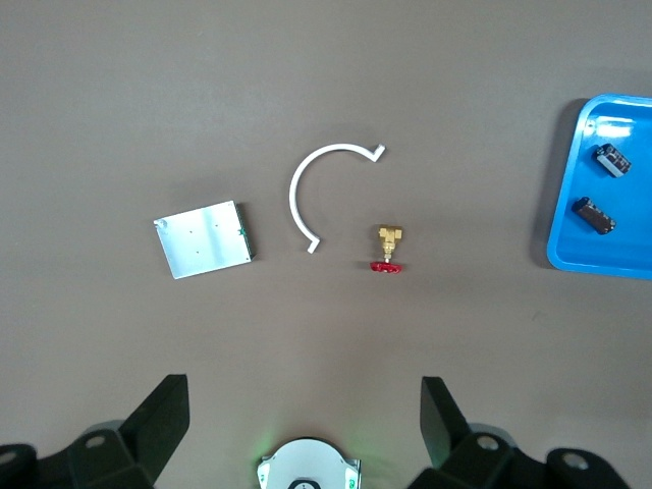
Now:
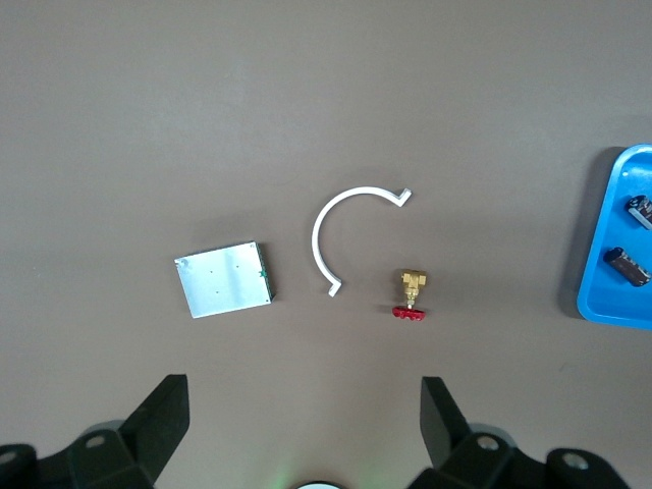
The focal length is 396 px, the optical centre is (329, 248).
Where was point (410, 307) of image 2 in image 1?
[387, 261]
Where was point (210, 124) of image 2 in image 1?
[184, 84]
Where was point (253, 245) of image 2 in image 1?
[231, 203]
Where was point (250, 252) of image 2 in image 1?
[228, 210]
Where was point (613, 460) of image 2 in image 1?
[583, 403]
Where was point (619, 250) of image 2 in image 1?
[586, 199]
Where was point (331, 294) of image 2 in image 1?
[310, 252]
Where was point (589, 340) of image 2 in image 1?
[559, 289]
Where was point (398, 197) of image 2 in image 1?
[373, 152]
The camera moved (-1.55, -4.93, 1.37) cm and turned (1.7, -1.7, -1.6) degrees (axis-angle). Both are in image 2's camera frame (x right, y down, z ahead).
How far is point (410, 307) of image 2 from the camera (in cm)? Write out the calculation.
Match in image 1: (387, 261)
Lens distortion: small
With the camera's turn undone = (387, 261) rotated by (-1.7, 1.7, 1.6) degrees = (399, 275)
Parallax in y = 275 - 307 = -32 px
Pixels from centre = 275 - 248 = 27 px
Depth = (focal length * move down - pixels from centre * move ahead) / parallax = (396 * (-4.93) - 27 * 1.37) / (-32) = (-1952.28 - 36.99) / (-32) = -1989.27 / (-32) = 62.2 cm
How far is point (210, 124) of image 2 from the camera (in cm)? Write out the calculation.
Match in image 1: (184, 84)
Lens distortion: small
With the camera's turn undone = (184, 84) rotated by (-1.7, 1.7, 1.6) degrees = (203, 95)
Parallax in y = 95 - 124 = -29 px
Pixels from centre = 95 - 248 = -153 px
Depth = (focal length * move down - pixels from centre * move ahead) / parallax = (396 * (-4.93) - (-153) * 1.37) / (-29) = (-1952.28 - (-209.61)) / (-29) = -1742.67 / (-29) = 60.1 cm
